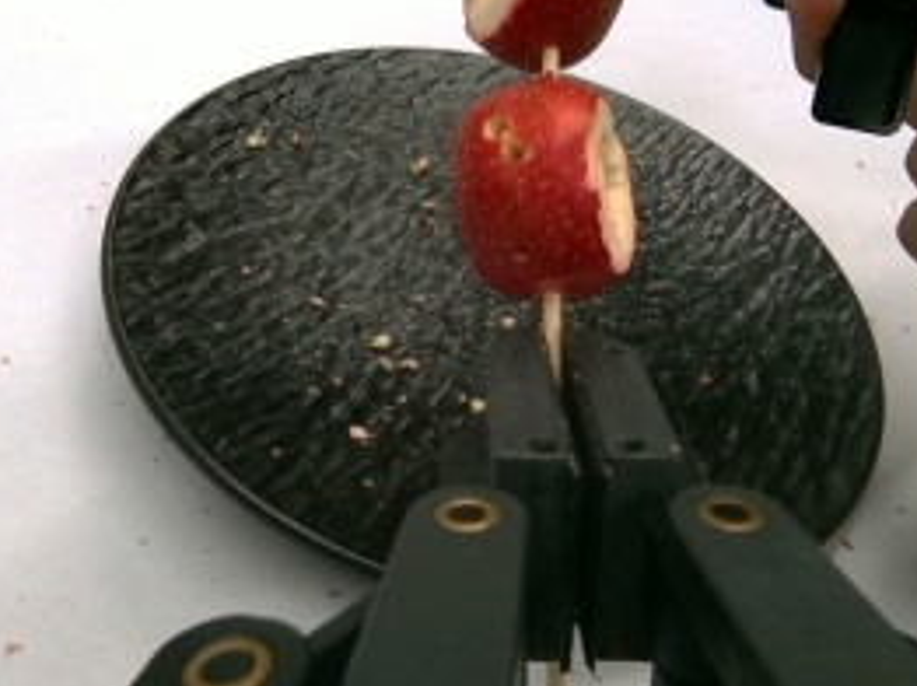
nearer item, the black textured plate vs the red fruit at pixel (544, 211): The red fruit
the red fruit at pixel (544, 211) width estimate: 21 mm
